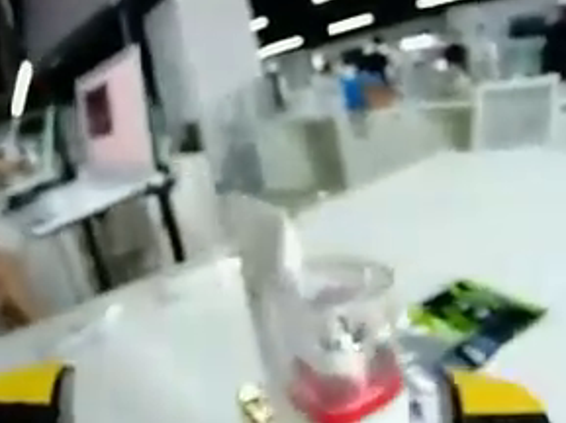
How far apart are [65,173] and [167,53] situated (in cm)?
345.5

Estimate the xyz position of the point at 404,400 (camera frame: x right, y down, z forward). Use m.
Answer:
(0.047, 0.074, 0.145)

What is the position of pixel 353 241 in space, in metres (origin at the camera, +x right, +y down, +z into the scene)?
(0.106, 0.046, 0.617)

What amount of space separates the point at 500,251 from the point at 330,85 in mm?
2887

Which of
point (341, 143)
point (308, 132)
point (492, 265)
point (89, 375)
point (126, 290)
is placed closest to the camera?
point (89, 375)

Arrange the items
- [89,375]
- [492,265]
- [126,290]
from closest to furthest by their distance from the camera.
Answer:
[89,375], [492,265], [126,290]

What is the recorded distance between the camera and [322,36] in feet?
15.994

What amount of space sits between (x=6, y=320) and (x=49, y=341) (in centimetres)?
134.5

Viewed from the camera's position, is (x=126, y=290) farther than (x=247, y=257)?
Yes

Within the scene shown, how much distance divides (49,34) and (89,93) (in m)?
0.169

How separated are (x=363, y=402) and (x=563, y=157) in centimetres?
88.7

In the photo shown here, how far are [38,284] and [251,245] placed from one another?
1.758m

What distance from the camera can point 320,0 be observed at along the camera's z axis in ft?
15.415

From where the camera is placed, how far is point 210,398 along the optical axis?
0.328 meters

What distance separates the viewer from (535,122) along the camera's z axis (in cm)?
156.2

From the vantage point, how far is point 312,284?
0.150 metres

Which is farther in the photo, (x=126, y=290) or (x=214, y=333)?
(x=126, y=290)

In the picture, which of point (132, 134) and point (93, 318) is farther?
point (132, 134)

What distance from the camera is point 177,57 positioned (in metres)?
4.341

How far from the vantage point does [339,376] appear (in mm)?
135

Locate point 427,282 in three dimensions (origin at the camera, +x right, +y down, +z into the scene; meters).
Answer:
(0.162, 0.081, 0.443)

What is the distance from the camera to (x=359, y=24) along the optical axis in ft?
15.160

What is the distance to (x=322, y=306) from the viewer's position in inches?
5.46
